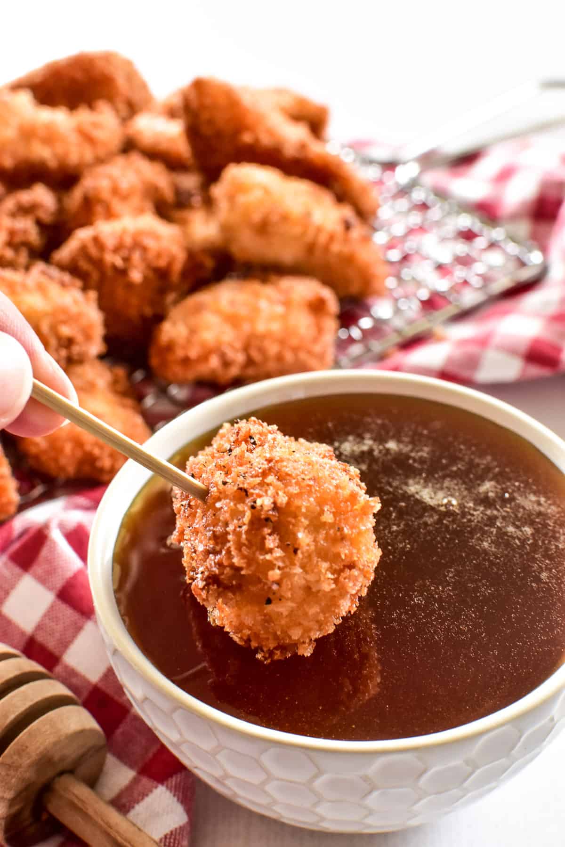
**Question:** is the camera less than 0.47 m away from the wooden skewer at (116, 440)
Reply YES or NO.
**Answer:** YES

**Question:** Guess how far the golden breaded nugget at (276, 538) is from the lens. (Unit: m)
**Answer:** 0.25 m

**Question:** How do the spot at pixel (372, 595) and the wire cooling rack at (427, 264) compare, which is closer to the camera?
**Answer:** the spot at pixel (372, 595)

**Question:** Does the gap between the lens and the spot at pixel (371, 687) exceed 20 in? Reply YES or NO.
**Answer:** NO

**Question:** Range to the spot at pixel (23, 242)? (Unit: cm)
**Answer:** 40 cm

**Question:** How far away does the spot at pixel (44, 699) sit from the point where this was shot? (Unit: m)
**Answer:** 0.27 m

